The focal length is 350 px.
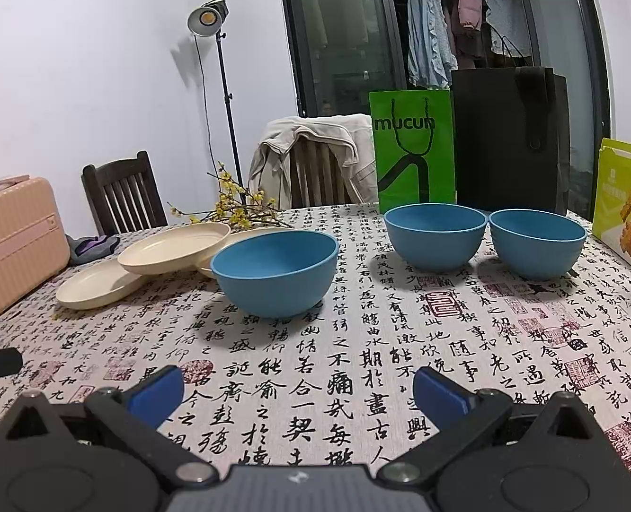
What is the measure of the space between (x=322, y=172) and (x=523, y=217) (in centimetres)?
109.6

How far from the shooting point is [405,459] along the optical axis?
0.192ft

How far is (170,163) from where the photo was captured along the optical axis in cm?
165.7

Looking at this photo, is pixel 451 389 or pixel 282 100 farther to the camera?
pixel 282 100

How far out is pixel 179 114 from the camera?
1.753 meters

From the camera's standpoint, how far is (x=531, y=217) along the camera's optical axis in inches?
19.10

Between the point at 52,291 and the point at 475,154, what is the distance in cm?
97.9

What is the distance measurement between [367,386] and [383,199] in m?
0.561

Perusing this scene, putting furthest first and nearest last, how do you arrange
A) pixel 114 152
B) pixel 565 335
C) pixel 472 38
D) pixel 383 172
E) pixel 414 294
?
pixel 472 38 > pixel 114 152 > pixel 383 172 > pixel 414 294 > pixel 565 335

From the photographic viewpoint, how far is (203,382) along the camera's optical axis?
1.027 ft

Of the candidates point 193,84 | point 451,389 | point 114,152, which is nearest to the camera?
point 451,389

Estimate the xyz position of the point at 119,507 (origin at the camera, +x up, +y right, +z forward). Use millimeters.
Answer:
(-39, -30, 38)

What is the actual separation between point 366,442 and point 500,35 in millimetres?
3383

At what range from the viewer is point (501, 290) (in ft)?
1.353

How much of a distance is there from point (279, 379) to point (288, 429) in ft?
0.208

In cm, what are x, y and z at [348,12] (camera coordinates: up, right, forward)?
(161.0, 23.4, 190.3)

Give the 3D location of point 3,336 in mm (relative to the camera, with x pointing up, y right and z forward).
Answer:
(-129, -555, 428)

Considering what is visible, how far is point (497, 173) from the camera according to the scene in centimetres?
70.3

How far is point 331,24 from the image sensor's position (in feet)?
6.374

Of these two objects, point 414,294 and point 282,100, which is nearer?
point 414,294

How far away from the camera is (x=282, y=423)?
0.258m

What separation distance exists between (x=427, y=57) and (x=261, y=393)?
9.335ft

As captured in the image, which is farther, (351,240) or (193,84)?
(193,84)
